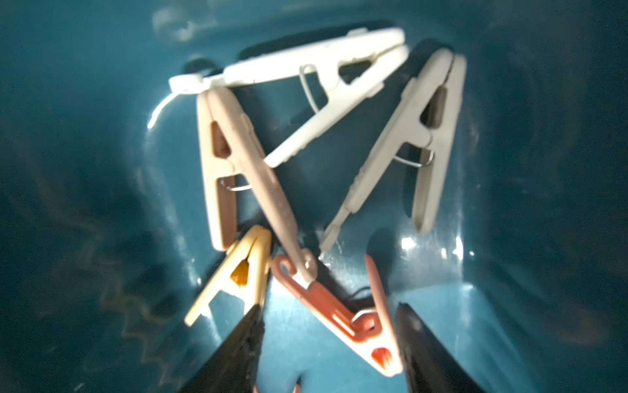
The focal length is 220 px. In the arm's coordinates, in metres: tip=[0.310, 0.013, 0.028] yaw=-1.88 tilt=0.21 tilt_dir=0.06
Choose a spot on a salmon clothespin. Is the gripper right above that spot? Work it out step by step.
Salmon clothespin: at (321, 297)
Spot straight below the gripper: (325, 312)
Gap right in the image ≈ -0.002 m
Gap up in the image ≈ 0.004 m
Image right, in the arm's axes = (cos(yaw), sin(yaw)) = (cos(-1.88), sin(-1.88)) = (-0.304, -0.953)
Image up, in the arm's axes = (-sin(yaw), cos(yaw)) = (0.953, -0.304)
Move = gap right · image right + gap up · image up = -0.002 · (-0.304, -0.953) + 0.004 · (0.953, -0.304) = (0.004, 0.001) m
Target = tip + move = (0.310, 0.013) + (0.004, 0.001) = (0.314, 0.014) m
Distance to move = √(0.004² + 0.001²) = 0.004 m
Lined up (within 0.02 m)? 0.004 < 0.02, so yes
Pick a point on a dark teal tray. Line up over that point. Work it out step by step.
Dark teal tray: at (101, 169)
Spot straight below the gripper: (325, 312)
Gap right in the image ≈ -0.083 m
Gap up in the image ≈ 0.060 m
Image right, in the arm's axes = (cos(yaw), sin(yaw)) = (cos(-1.88), sin(-1.88)) = (-0.304, -0.953)
Image up, in the arm's axes = (-sin(yaw), cos(yaw)) = (0.953, -0.304)
Move = gap right · image right + gap up · image up = -0.083 · (-0.304, -0.953) + 0.060 · (0.953, -0.304) = (0.082, 0.061) m
Target = tip + move = (0.310, 0.013) + (0.082, 0.061) = (0.392, 0.074) m
Distance to move = √(0.082² + 0.061²) = 0.102 m
Lined up to begin with (within 0.02 m)? 0.102 ≥ 0.02, so no
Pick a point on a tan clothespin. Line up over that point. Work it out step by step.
Tan clothespin: at (237, 153)
Spot straight below the gripper: (325, 312)
Gap right in the image ≈ -0.031 m
Gap up in the image ≈ 0.066 m
Image right, in the arm's axes = (cos(yaw), sin(yaw)) = (cos(-1.88), sin(-1.88)) = (-0.304, -0.953)
Image up, in the arm's axes = (-sin(yaw), cos(yaw)) = (0.953, -0.304)
Move = gap right · image right + gap up · image up = -0.031 · (-0.304, -0.953) + 0.066 · (0.953, -0.304) = (0.072, 0.009) m
Target = tip + move = (0.310, 0.013) + (0.072, 0.009) = (0.382, 0.022) m
Distance to move = √(0.072² + 0.009²) = 0.073 m
Lined up to begin with (within 0.02 m)? 0.073 ≥ 0.02, so no
